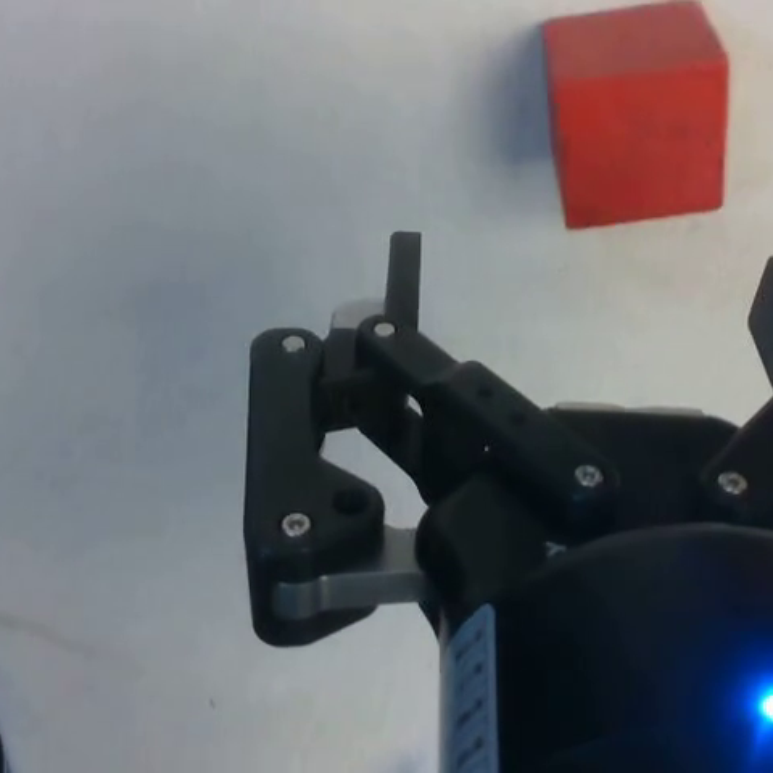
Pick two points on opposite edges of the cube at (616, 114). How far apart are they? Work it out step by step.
Physical size ≈ 5.1 cm
Endpoints: (551, 122), (727, 103)
Apparent size = √((727 - 551)² + (122 - 103)²) = 177 px
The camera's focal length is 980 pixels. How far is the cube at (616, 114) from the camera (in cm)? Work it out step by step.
Depth = focal length × physical size / apparent size = 980 × 5.1 / 177 = 28.2 cm
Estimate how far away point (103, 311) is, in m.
0.40
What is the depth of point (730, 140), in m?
0.35
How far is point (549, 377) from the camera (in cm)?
42.2
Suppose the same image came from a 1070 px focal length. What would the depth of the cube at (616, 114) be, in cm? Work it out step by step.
Depth = focal length × physical size / apparent size = 1070 × 5.1 / 177 = 30.8 cm
